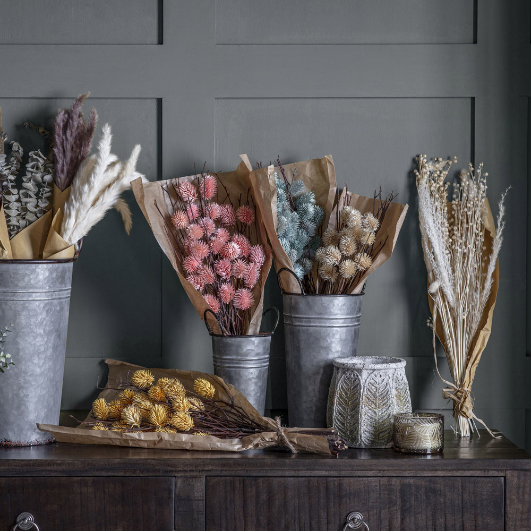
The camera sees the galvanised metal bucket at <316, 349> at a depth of 1.72 metres.
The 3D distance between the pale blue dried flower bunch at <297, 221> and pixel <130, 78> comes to 0.50 metres.
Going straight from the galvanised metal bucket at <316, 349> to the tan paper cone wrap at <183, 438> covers 0.32 metres.
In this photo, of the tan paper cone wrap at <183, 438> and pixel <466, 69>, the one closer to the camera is the tan paper cone wrap at <183, 438>.
